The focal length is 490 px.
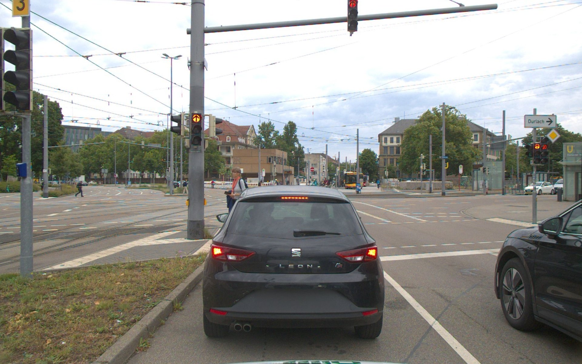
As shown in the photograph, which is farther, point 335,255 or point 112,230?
point 112,230

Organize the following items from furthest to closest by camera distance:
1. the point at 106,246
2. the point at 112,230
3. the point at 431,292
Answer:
the point at 112,230
the point at 106,246
the point at 431,292

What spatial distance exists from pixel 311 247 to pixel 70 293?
12.3 feet

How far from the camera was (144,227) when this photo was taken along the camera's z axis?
56.7ft

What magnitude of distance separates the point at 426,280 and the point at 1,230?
1486cm

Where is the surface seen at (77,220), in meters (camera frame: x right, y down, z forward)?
(-9.11, 1.65, 20.39)

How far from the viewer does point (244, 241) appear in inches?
167

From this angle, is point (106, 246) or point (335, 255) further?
point (106, 246)

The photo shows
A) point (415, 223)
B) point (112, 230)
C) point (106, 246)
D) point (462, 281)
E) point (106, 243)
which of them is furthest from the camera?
point (415, 223)

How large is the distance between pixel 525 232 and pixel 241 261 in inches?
125

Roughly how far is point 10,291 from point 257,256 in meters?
4.30

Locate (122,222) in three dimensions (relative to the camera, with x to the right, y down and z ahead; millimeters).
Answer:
(-6783, 1633, 19178)

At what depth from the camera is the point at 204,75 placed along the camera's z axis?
13014 mm

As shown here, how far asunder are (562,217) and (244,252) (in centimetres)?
292

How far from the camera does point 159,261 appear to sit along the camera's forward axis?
8.76 meters

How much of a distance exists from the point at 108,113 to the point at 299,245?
103 ft

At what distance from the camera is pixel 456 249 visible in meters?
11.7

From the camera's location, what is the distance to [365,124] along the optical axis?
120 ft

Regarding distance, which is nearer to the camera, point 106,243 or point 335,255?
point 335,255

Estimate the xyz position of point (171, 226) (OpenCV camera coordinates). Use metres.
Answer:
(-4.40, 1.59, 17.36)

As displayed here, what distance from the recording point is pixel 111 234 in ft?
48.9

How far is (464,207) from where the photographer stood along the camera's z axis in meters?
30.5

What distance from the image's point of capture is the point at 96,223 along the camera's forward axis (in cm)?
1891
